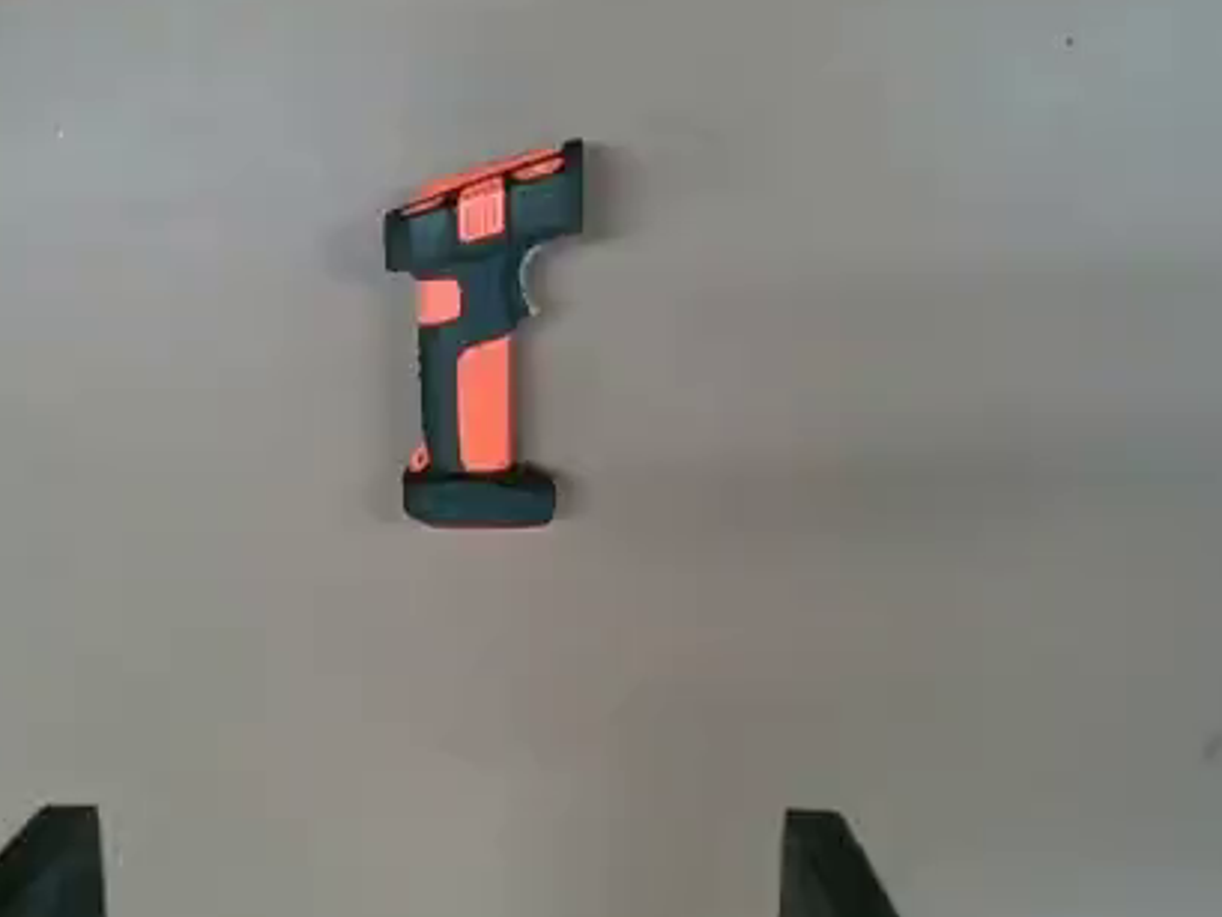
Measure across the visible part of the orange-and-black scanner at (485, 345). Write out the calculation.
Actual size ≈ 18.4 cm
Edges: (485, 168), (485, 527)
Size in the image = 527 − 168 = 359 px
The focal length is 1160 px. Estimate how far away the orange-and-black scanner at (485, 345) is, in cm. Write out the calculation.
Distance from the camera = focal length × actual size / size in the image = 1160 × 18.4 / 359 = 59.5 cm
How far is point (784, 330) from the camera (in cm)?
60.0
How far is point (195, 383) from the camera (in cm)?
61.9
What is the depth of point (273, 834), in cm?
66.8
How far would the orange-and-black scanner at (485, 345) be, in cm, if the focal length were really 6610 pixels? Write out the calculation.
Distance from the camera = focal length × actual size / size in the image = 6610 × 18.4 / 359 = 338.8 cm
